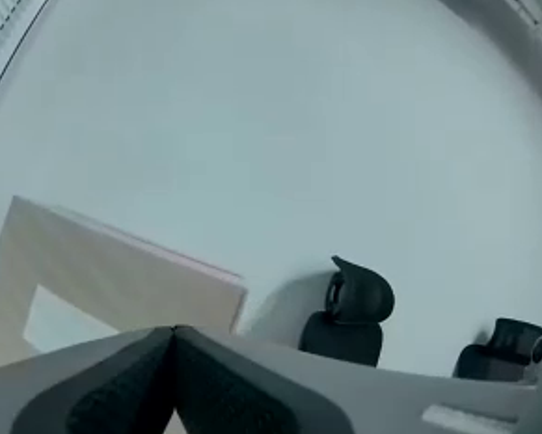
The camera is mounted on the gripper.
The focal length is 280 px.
Along the viewing direction, how far away is the beige box near (81, 271)?
Answer: 7.6 inches.
Give me the range from the camera to the spot at (315, 25).
Answer: 37.8 inches.
Compute the depth of the spot at (4, 12) in camera coordinates.
Answer: 11.9 inches.
How far back from the lens is the spot at (285, 97)?
Answer: 34.9 inches.
What's the z-distance of the spot at (429, 146) from the camera?
Answer: 44.5 inches.
in the picture how much farther away the spot at (420, 330) is than the spot at (12, 69)
Answer: 28.5 inches.
Compute the norm of the vector from the beige box near (81, 271) to the spot at (285, 97).
Answer: 33.2 inches.
